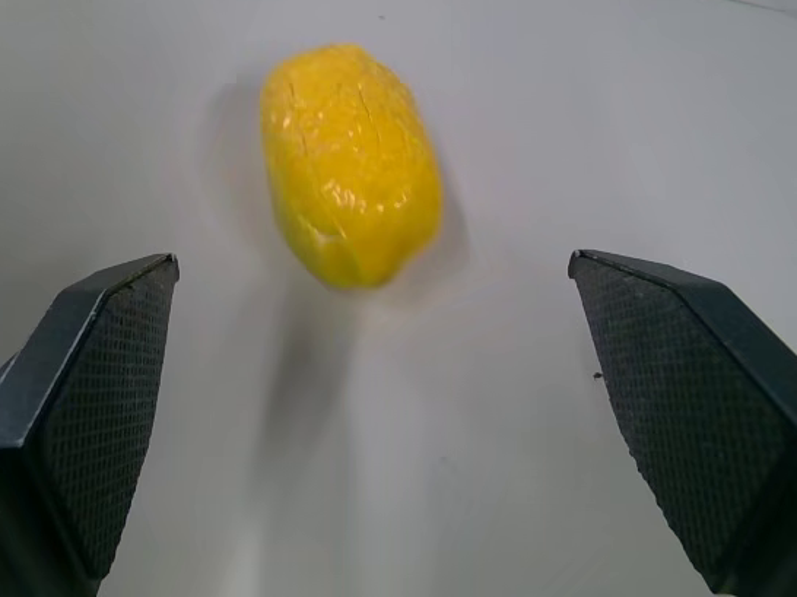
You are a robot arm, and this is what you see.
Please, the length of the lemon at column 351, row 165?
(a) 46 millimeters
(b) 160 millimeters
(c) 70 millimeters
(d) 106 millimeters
c
